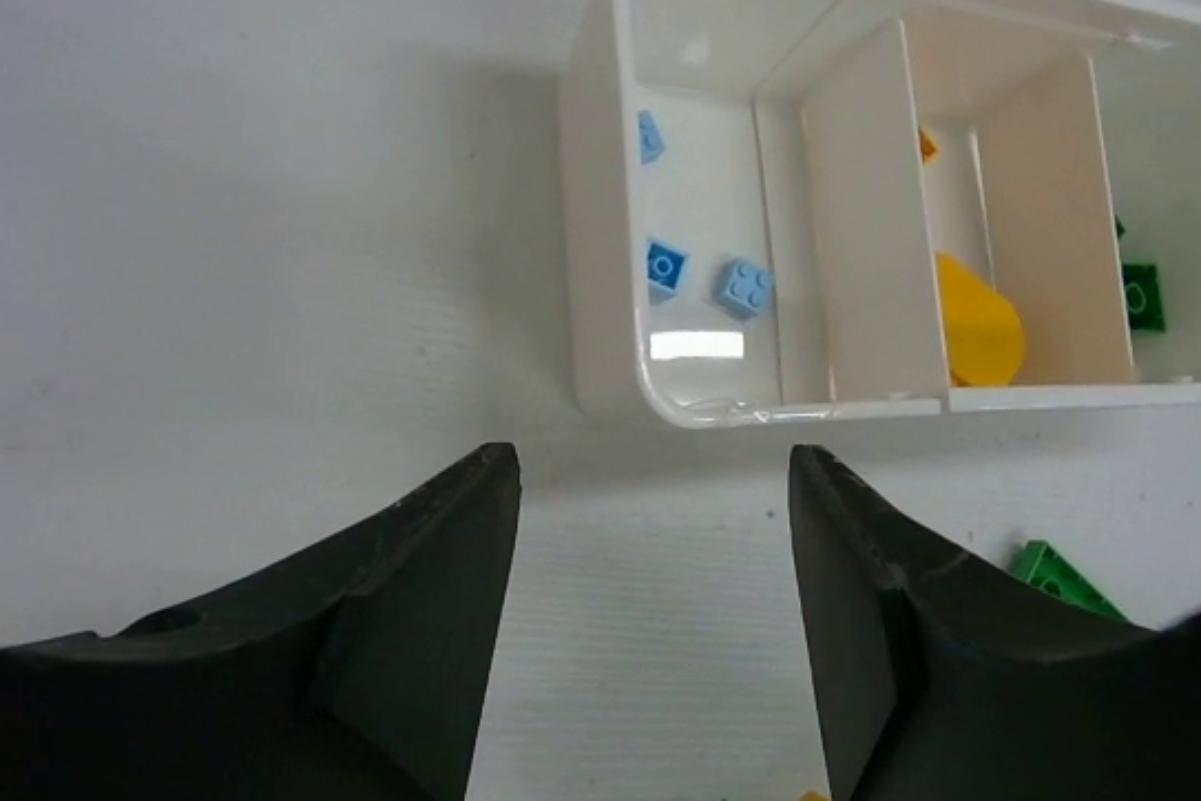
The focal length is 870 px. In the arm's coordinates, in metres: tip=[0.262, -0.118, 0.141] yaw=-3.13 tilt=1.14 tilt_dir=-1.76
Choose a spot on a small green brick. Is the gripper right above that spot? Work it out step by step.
Small green brick: pixel (1051, 565)
Spot straight below the gripper: (503, 504)
Error right in the picture ≈ 0.225 m
Error up in the picture ≈ -0.023 m
Picture right, in the arm's axes = (cos(yaw), sin(yaw)) = (cos(-3.13), sin(-3.13)) = (-1.000, -0.012)
Picture up, in the arm's axes = (-sin(yaw), cos(yaw)) = (0.012, -1.000)
Move = error right · picture right + error up · picture up = 0.225 · (-1.000, -0.012) + (-0.023) · (0.012, -1.000) = (-0.225, 0.020) m
Target = tip + move = (0.262, -0.118) + (-0.225, 0.020) = (0.037, -0.098) m
Length of the move = √((-0.225)² + 0.020²) = 0.226 m
Lined up (within 0.02 m)? 0.226 ≥ 0.02, so no
